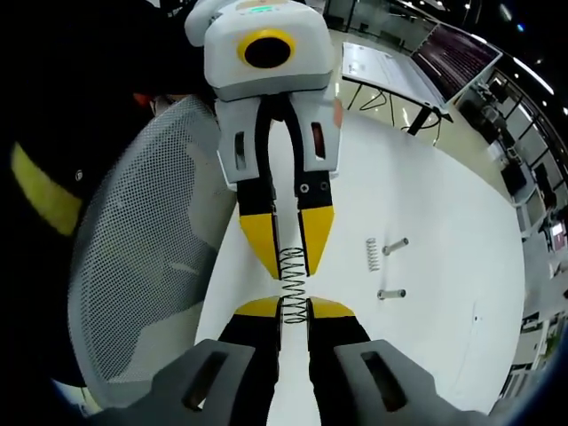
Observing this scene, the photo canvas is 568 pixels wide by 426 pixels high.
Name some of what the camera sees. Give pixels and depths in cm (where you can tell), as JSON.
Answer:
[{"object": "spring", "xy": [293, 280]}, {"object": "pin", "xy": [395, 246], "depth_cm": 25.3}]

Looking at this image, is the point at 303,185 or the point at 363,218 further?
the point at 363,218

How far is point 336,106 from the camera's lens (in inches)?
4.43

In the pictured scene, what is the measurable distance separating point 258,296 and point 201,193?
0.565ft

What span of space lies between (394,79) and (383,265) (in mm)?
409

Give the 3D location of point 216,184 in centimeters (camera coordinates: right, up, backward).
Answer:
(-12.0, 5.3, -28.2)

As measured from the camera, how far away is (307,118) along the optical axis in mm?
113

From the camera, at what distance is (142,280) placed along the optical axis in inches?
6.81

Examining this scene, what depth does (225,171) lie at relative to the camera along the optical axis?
4.58 inches

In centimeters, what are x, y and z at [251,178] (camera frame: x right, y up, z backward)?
(-2.5, 2.4, -11.6)

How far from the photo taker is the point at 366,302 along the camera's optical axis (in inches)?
9.88

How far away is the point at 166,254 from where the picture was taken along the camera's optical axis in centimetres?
21.1

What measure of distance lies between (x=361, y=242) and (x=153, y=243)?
1.007 ft

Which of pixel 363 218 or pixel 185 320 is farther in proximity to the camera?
pixel 363 218

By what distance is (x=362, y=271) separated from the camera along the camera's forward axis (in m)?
0.27

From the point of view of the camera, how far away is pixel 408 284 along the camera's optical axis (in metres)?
0.27

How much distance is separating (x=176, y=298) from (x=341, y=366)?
272 mm

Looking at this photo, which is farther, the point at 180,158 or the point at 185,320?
the point at 185,320
